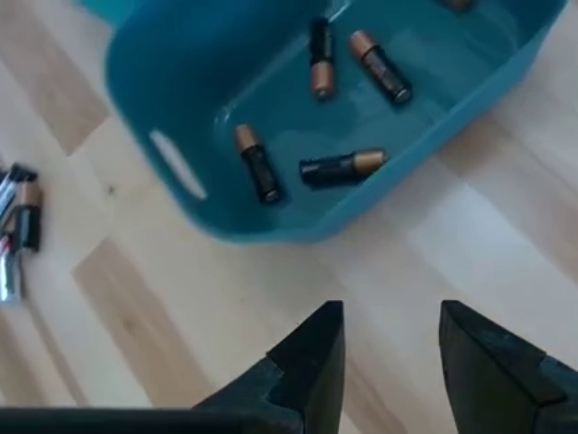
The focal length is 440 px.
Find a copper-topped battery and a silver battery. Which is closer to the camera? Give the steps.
Copper-topped battery: at (253, 153), depth ≈ 25.9 cm
Silver battery: at (7, 261), depth ≈ 30.0 cm
Compare the depths: 25.9 < 30.0
Closer to the camera: copper-topped battery
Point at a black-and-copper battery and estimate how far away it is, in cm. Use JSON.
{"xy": [385, 73], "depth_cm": 24.9}
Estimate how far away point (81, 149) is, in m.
0.317
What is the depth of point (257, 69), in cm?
27.3
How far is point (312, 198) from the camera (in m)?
0.257
